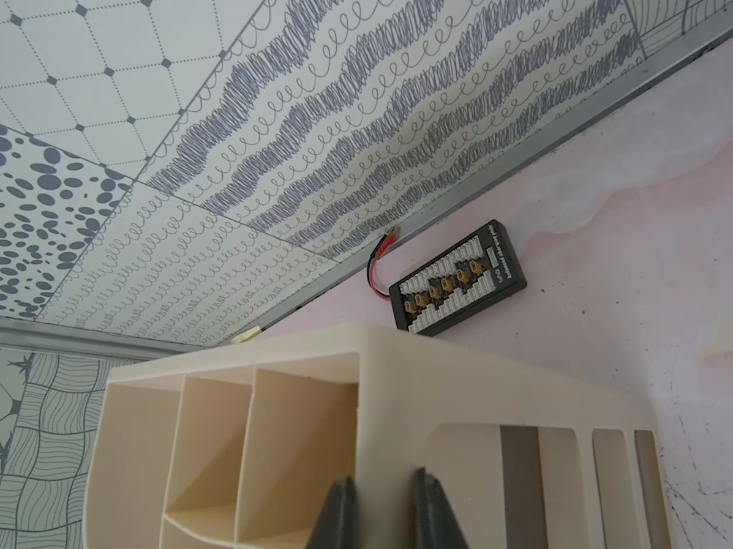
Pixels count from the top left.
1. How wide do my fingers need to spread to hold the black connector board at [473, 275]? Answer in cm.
It measures about 6.8cm.
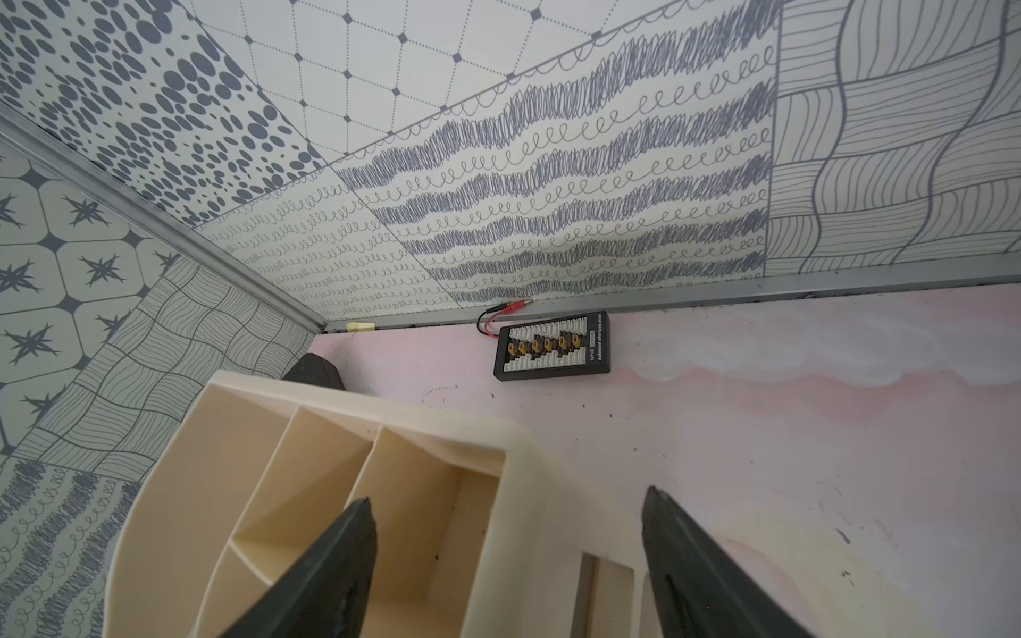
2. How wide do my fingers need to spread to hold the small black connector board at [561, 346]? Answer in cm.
It measures about 6.7cm.
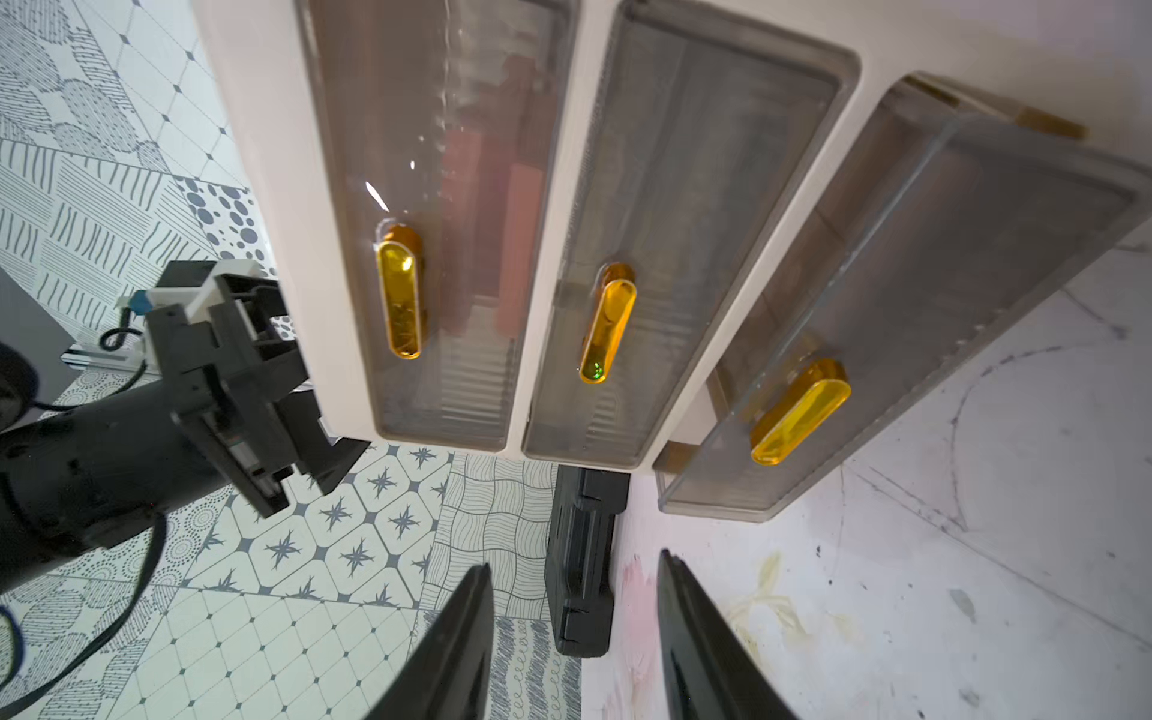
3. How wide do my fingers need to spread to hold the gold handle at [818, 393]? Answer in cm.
It measures about 1.6cm.
